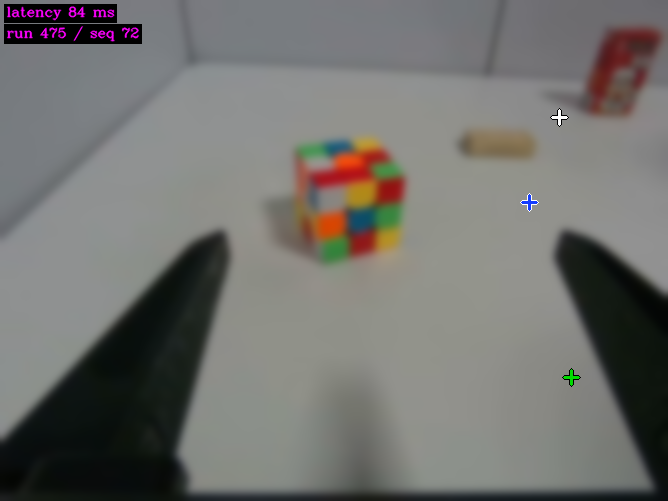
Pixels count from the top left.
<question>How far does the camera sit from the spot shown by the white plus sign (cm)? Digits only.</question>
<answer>48.6</answer>
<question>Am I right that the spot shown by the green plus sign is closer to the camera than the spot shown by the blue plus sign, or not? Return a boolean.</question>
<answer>True</answer>
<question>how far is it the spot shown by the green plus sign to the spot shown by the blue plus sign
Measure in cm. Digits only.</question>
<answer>16.9</answer>
